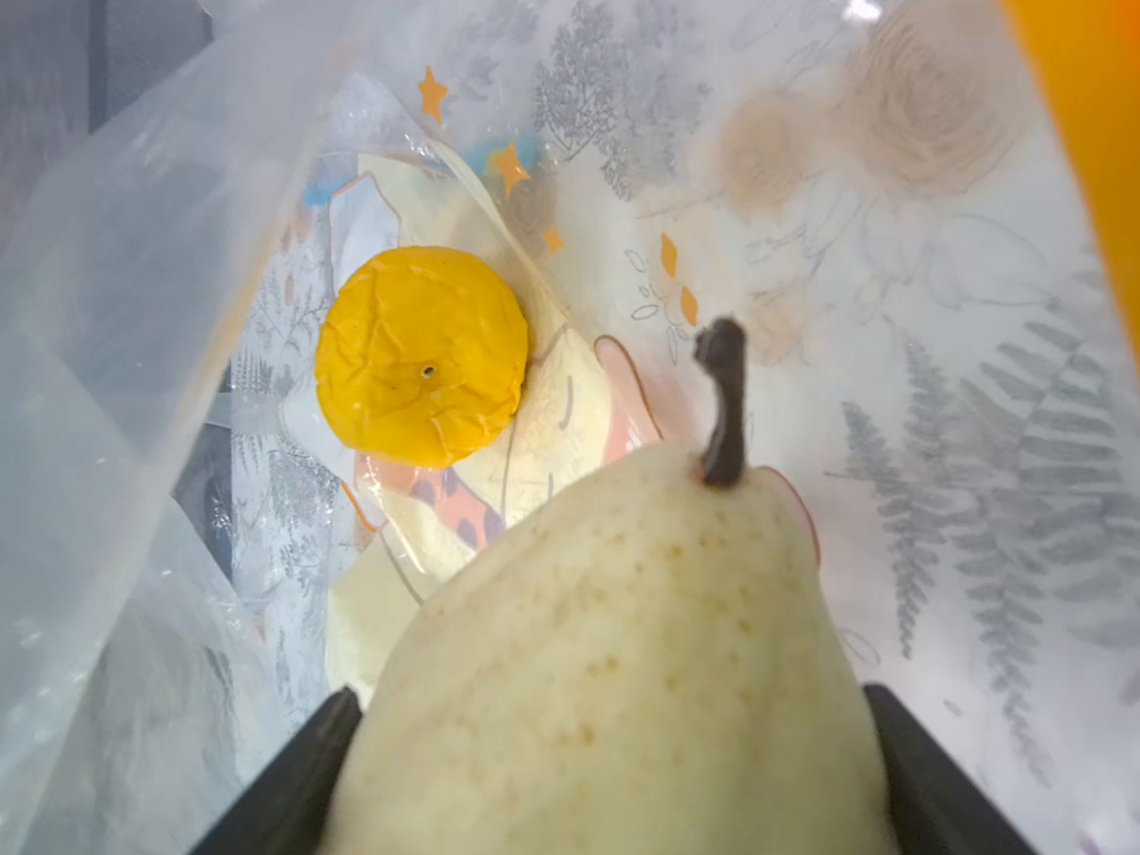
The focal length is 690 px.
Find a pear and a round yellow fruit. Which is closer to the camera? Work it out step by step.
Pear: pixel (612, 771), depth: about 6.7 cm
Round yellow fruit: pixel (420, 358), depth: about 23.3 cm
Depths: 6.7 < 23.3
Closer to the camera: pear
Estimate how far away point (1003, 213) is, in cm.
12.9
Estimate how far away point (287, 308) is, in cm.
47.5
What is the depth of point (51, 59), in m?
0.571
